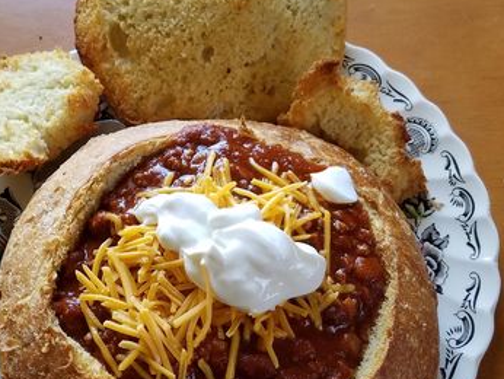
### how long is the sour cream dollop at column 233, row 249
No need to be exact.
~3 in

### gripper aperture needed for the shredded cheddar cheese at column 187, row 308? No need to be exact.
~4 in

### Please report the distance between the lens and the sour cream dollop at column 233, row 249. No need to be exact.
~22 in

